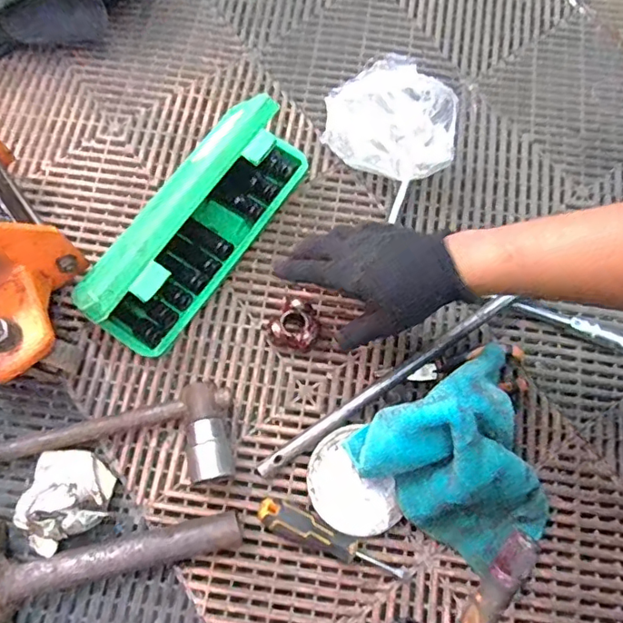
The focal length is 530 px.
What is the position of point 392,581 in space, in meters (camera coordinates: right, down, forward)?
(0.078, 0.259, 0.499)

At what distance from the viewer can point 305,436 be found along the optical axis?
526 millimetres

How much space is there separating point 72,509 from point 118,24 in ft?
2.001

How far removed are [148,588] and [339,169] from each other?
1.620 ft

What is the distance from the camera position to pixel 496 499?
0.475 meters

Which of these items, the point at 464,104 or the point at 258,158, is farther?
the point at 464,104

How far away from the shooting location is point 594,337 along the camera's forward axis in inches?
22.00

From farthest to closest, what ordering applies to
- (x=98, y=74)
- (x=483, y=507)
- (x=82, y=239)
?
(x=98, y=74), (x=82, y=239), (x=483, y=507)

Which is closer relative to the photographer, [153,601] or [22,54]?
[153,601]

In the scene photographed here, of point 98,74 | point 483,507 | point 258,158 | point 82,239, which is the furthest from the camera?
point 98,74

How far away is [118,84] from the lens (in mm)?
670

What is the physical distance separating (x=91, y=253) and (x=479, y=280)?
43.4 cm

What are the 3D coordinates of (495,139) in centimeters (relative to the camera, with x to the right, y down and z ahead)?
(22.7, -21.2, 65.1)

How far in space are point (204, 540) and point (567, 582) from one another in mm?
345

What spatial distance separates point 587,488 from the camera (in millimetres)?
524

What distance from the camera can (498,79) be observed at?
683 millimetres

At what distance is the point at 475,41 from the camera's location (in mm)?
698

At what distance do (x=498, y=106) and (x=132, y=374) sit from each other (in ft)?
1.793

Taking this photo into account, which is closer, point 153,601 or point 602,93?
point 153,601

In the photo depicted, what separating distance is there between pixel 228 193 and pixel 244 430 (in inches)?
10.15

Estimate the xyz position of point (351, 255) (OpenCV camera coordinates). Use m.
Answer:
(0.034, -0.048, 0.458)

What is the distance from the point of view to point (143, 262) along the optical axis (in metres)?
0.491

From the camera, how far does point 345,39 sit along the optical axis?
694 millimetres
